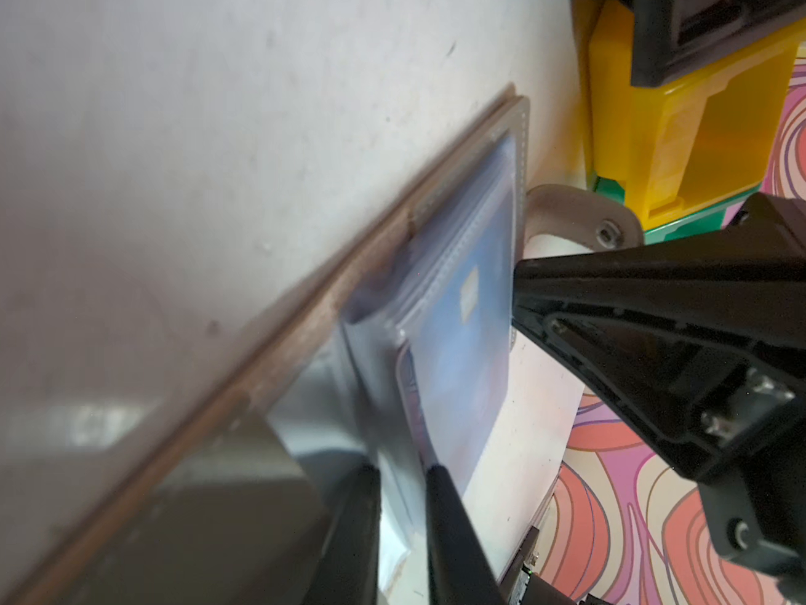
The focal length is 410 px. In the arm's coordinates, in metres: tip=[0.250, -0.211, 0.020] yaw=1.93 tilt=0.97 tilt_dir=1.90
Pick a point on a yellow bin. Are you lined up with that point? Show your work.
Yellow bin: at (680, 136)
Spot straight below the gripper: (367, 474)
Error right in the picture ~ 0.151 m
Error up in the picture ~ 0.052 m
Picture right, in the arm's axes = (cos(yaw), sin(yaw)) = (cos(1.93), sin(1.93)) = (-0.352, 0.936)
Picture up, in the arm's axes = (-sin(yaw), cos(yaw)) = (-0.936, -0.352)
Move = error right * picture right + error up * picture up = 0.151 * (-0.352, 0.936) + 0.052 * (-0.936, -0.352) = (-0.102, 0.123) m
Target = tip + move = (0.250, -0.211) + (-0.102, 0.123) = (0.148, -0.088) m
Length of the move = sqrt((-0.102)**2 + 0.123**2) = 0.160 m
Lined up (within 0.02 m)? 0.160 >= 0.02, so no
